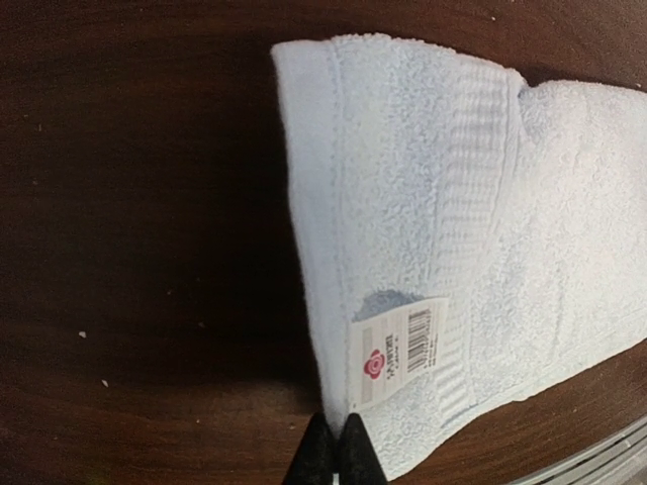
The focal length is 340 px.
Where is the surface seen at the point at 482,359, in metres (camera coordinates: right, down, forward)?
(0.068, 0.048, 0.138)

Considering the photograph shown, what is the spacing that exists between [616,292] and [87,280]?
269 millimetres

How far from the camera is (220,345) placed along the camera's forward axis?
11.9 cm

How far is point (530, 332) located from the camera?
14.3 cm

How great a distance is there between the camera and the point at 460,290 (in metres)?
0.127

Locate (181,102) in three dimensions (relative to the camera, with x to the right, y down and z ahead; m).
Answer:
(-0.050, -0.050, 0.099)

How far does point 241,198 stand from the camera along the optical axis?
110mm

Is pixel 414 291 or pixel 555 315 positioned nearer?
pixel 414 291

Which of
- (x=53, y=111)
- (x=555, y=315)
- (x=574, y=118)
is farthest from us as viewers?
(x=555, y=315)

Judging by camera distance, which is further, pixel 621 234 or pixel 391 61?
pixel 621 234

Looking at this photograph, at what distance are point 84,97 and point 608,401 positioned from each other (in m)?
0.375

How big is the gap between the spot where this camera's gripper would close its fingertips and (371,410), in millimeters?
31

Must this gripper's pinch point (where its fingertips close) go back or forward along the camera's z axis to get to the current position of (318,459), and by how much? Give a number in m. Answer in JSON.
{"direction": "back", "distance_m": 0.025}

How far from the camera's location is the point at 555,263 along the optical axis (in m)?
0.138

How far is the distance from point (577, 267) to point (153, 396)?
207 mm

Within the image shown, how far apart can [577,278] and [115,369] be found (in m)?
0.219

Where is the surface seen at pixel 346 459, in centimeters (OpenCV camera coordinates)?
(0.3, 4.9, 7.0)

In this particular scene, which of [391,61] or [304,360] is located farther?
[304,360]

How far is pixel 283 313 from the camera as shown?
12.1cm

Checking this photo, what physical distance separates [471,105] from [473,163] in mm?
22

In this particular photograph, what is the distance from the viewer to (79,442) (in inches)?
4.46

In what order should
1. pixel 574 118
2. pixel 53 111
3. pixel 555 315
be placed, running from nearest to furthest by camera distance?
pixel 53 111, pixel 574 118, pixel 555 315

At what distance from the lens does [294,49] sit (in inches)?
3.74

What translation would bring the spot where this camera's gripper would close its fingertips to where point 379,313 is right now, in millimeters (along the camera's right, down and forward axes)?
(16, -32, 24)

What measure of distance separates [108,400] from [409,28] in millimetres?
193

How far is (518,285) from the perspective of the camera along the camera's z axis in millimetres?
134

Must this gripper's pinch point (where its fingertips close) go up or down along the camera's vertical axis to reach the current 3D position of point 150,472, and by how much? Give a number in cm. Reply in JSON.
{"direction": "down", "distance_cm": 5.3}
